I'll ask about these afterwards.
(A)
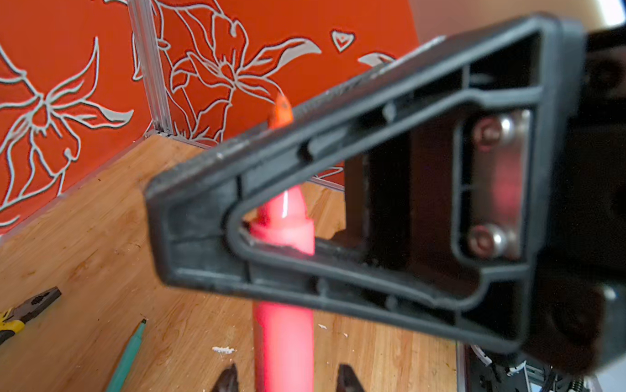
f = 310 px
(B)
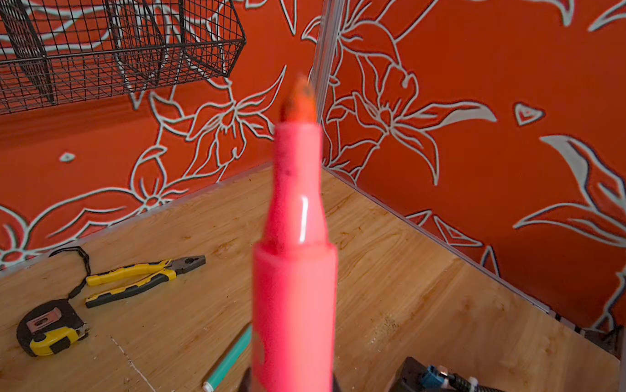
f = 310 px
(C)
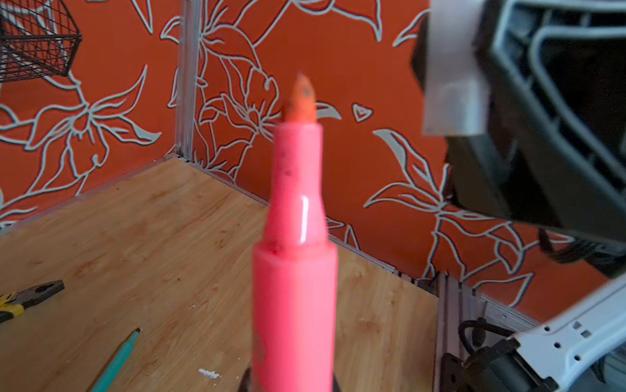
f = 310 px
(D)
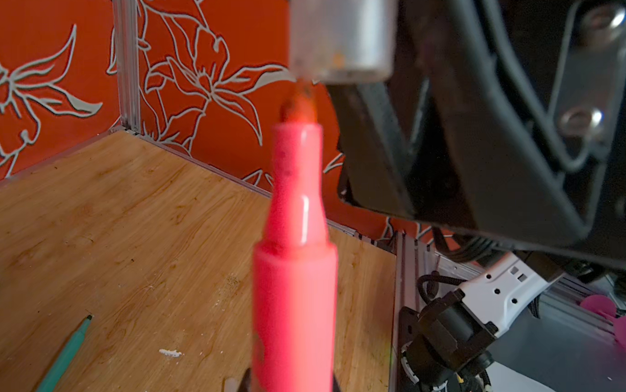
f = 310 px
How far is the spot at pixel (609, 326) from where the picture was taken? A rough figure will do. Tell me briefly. 0.73 m from the camera.
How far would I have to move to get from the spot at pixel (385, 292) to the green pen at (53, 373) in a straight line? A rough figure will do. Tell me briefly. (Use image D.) 0.51 m
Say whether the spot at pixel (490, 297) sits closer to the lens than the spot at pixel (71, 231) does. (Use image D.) yes
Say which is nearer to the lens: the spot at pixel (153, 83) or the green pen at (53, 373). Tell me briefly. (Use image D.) Should be the green pen at (53, 373).
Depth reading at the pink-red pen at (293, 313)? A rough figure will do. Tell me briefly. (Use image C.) The camera is 0.05 m from the pink-red pen at (293, 313).
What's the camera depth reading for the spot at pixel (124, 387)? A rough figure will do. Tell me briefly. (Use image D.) Maybe 0.33 m.
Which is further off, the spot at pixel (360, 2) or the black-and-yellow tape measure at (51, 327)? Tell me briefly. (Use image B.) The spot at pixel (360, 2) is deeper.
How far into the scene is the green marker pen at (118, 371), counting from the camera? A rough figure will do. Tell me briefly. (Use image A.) Around 0.34 m.
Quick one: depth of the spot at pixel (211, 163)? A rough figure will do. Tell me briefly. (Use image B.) About 0.68 m.
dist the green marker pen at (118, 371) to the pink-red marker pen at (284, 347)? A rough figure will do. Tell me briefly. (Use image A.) 0.38 m or so.
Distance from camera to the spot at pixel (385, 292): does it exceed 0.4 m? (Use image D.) yes
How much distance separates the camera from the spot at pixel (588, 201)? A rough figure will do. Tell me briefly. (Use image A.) The camera is 0.07 m from the spot at pixel (588, 201).
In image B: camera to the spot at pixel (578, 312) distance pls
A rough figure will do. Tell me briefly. The camera is 0.62 m from the spot at pixel (578, 312).
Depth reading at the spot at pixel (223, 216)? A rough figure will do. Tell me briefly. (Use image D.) Approximately 0.60 m.
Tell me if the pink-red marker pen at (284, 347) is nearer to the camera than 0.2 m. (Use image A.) yes
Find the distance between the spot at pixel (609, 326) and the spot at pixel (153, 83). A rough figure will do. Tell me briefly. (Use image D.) The distance is about 1.15 m.
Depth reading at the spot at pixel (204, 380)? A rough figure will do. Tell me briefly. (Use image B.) About 0.37 m from the camera.
